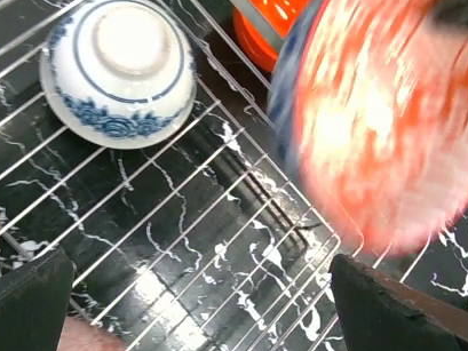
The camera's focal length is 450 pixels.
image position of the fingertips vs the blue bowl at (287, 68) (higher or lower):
lower
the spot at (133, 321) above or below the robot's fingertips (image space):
below
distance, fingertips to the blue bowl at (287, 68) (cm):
7
